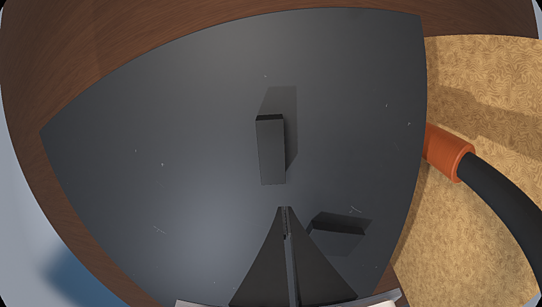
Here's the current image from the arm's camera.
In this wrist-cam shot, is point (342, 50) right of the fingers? Yes.
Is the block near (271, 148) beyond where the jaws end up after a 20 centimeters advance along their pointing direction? No.
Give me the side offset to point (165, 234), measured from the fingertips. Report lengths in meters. left by 0.228
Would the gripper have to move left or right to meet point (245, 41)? left
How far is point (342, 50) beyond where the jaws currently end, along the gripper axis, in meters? 0.121
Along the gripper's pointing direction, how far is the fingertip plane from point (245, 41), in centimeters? 12.3
